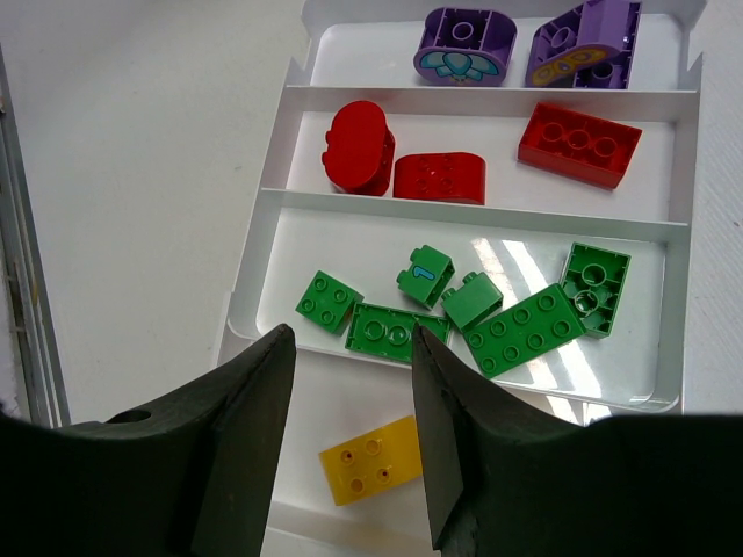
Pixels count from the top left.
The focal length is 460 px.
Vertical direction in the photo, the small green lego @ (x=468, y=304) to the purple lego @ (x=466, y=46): up.
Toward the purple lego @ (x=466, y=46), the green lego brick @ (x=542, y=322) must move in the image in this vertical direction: up.
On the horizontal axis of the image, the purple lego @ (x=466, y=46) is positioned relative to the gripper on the right.
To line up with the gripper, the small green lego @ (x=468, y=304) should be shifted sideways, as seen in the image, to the left.
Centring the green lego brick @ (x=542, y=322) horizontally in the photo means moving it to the left.
